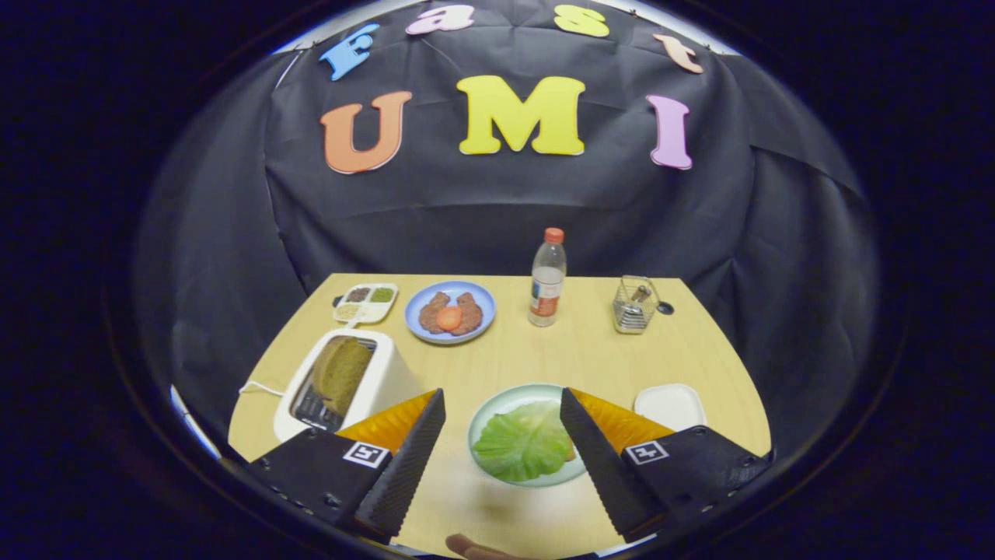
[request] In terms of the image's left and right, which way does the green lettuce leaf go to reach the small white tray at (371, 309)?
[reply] left
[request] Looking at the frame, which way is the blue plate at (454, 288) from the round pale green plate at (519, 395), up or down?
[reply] up
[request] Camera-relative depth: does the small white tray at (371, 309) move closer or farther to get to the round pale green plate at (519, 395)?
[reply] closer
